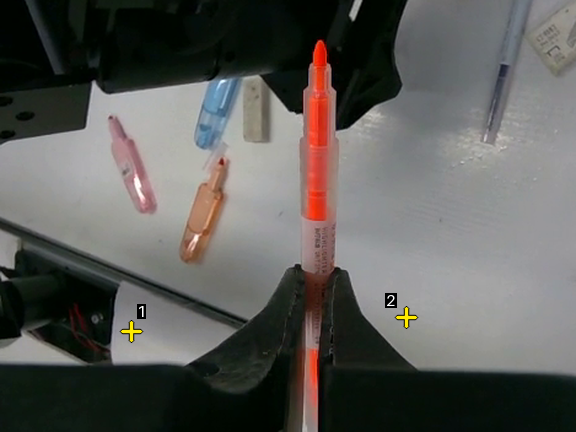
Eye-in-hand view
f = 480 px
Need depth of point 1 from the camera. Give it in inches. 22.0 inches
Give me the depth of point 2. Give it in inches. 14.8 inches
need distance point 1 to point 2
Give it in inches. 12.9 inches
